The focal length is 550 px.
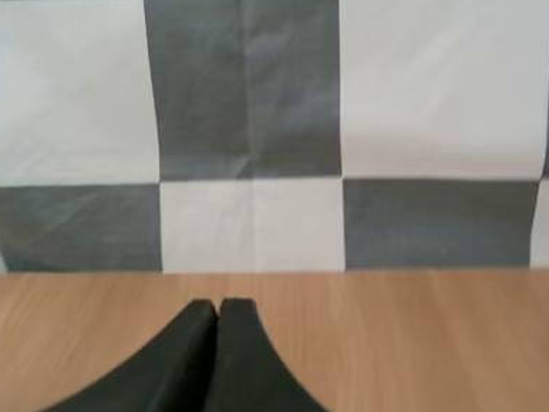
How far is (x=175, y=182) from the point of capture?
0.472 meters

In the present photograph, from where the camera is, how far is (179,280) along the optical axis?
0.470m

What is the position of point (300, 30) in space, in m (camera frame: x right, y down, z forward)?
(0.021, -0.139, 0.426)

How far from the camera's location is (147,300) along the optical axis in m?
0.445

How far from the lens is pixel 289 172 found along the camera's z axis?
18.22 inches

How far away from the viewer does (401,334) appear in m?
0.392

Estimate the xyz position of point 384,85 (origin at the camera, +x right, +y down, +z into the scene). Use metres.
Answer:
(0.087, -0.095, 0.428)

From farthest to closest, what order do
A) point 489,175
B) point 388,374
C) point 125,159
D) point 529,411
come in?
1. point 125,159
2. point 489,175
3. point 388,374
4. point 529,411

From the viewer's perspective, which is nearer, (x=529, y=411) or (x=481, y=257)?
(x=529, y=411)

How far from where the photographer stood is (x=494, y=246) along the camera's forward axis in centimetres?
45.7

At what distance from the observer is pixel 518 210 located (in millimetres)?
444

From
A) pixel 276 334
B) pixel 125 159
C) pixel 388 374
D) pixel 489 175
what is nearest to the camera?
pixel 388 374

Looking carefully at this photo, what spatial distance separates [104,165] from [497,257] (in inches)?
13.41

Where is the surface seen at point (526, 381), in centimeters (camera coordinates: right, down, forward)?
(15.6, 10.9, 34.4)

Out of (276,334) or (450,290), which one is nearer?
(276,334)

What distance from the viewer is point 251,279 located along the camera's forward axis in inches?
18.38

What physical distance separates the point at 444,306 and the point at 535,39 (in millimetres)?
211

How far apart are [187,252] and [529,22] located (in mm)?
327

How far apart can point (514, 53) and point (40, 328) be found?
409 mm

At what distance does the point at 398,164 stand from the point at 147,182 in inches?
8.35

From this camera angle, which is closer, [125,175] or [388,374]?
[388,374]

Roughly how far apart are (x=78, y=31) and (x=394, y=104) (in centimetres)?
26.3

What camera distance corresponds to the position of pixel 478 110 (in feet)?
1.377
